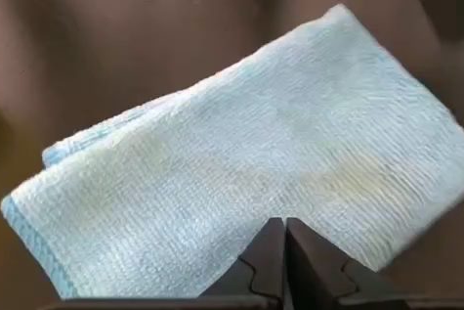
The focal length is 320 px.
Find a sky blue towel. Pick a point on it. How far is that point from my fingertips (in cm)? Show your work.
Where the fingertips would meet: at (284, 234), depth ~ 11.0 cm
Sky blue towel: at (243, 196), depth ~ 11.8 cm
Forward = object depth - fingertip depth = 11.8 - 11.0 = 0.8 cm
Right of the fingertips ~ -1.5 cm
Down from the fingertips ~ -1.3 cm
Distance = sqrt(forward**2 + right**2 + down**2) = sqrt(0.8**2 + (-1.5)**2 + (-1.3)**2) = 2.1 cm
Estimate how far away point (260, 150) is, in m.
0.127
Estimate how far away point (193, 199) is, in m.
0.116
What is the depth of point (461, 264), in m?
0.115
